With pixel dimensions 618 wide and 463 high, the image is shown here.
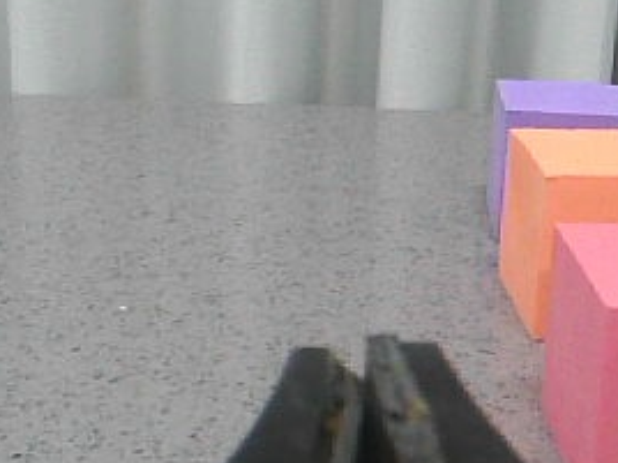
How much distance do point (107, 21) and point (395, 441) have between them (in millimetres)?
658

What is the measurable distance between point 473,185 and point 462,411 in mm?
469

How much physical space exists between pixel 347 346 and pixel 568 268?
0.321 ft

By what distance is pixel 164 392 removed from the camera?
359 millimetres

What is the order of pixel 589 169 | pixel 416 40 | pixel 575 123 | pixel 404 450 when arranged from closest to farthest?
pixel 404 450 < pixel 589 169 < pixel 575 123 < pixel 416 40

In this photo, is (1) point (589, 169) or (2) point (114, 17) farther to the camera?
(2) point (114, 17)

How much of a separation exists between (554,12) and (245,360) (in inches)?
16.13

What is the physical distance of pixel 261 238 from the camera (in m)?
0.489

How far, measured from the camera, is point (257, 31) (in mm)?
703

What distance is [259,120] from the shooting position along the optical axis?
0.677 m

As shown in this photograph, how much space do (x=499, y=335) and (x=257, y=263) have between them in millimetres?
108

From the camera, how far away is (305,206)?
0.529m

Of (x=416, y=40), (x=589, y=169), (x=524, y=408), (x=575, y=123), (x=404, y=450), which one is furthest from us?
(x=416, y=40)

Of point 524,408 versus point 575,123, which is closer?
point 524,408

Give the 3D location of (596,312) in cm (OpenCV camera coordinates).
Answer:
(7.4, 2.1, 28.9)

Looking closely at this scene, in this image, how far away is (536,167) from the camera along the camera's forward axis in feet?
1.290

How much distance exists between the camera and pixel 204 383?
0.364 meters

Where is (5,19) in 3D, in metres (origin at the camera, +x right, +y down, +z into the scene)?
(-0.192, -0.135, 0.720)

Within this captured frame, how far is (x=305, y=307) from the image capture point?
421mm

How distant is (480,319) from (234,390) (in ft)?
0.343

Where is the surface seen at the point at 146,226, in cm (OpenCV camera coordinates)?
(-7.1, -0.2, 49.8)

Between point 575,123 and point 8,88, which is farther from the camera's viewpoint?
point 8,88

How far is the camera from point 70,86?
72.8 centimetres
